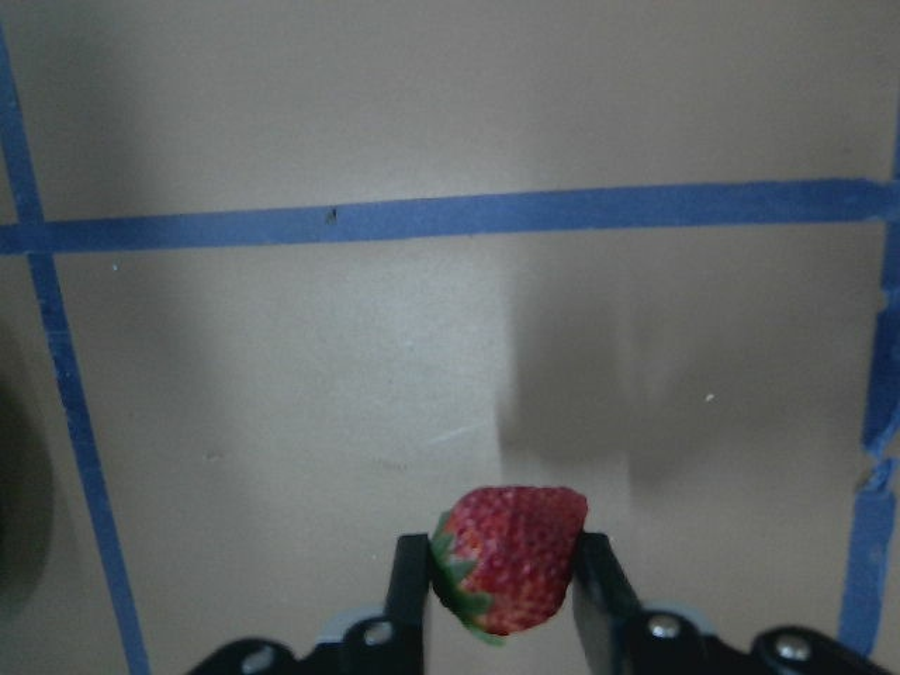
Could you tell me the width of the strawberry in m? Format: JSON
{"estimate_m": 0.032}
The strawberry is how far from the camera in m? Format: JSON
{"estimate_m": 0.141}
